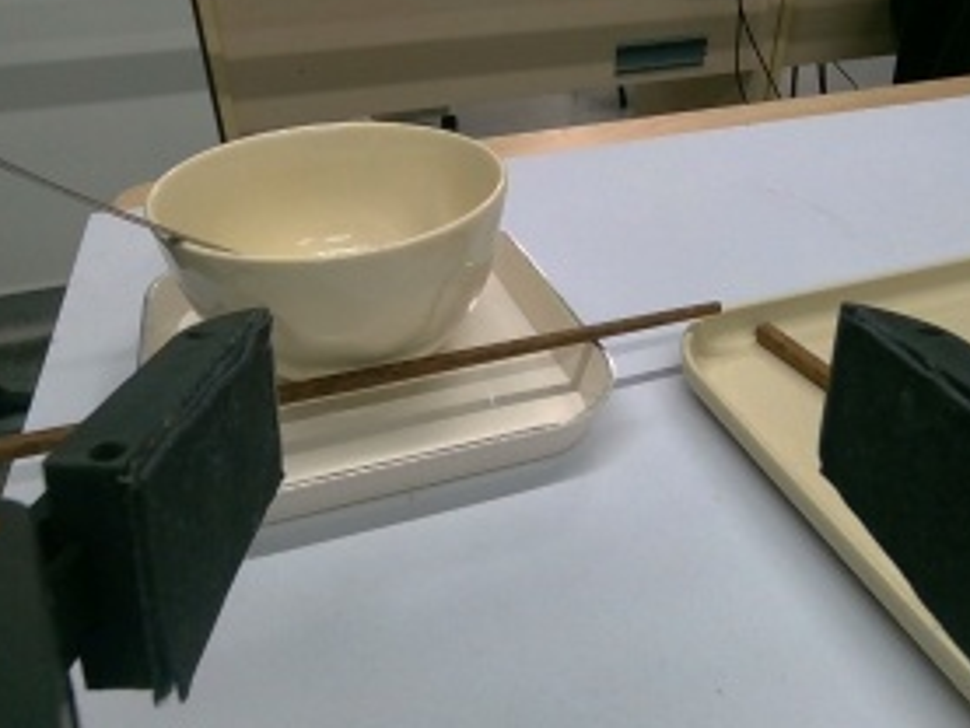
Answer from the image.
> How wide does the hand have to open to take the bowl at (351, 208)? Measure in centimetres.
Roughly 9.9 cm.
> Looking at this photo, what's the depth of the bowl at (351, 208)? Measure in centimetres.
It's about 31.5 cm away.
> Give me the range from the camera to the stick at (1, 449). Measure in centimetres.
Somewhere near 21.2 cm.
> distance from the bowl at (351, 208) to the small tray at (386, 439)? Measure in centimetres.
Estimated: 11.1 cm.
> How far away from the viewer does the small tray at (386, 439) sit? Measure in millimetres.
Roughly 245 mm from the viewpoint.
